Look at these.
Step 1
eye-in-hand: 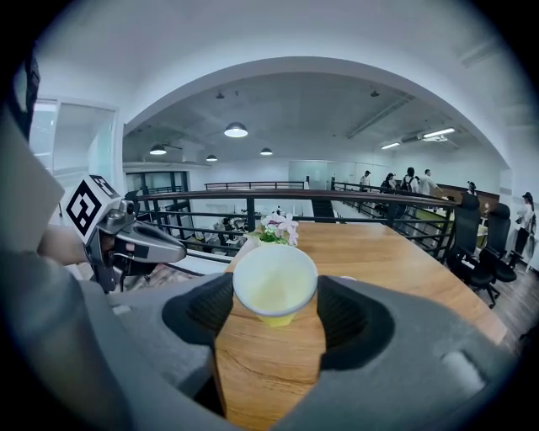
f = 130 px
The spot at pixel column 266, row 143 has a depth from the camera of 5.30 m.
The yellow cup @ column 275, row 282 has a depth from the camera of 0.10 m.
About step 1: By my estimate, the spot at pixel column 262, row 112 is 3.49 m from the camera.
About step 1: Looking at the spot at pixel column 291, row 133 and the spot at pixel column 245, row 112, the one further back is the spot at pixel column 291, row 133.
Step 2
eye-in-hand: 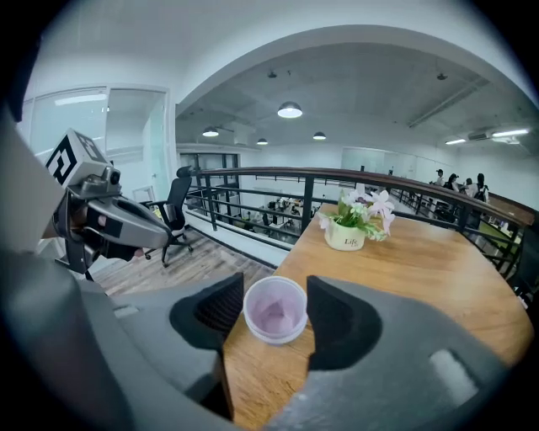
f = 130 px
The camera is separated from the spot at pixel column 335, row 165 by 5.19 m.
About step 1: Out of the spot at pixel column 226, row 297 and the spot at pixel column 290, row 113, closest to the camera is the spot at pixel column 226, row 297.
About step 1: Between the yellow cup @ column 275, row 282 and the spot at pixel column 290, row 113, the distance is 4.84 m.
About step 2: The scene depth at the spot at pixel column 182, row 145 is 3.70 m.
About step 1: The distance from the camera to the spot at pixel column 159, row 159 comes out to 3.70 m.
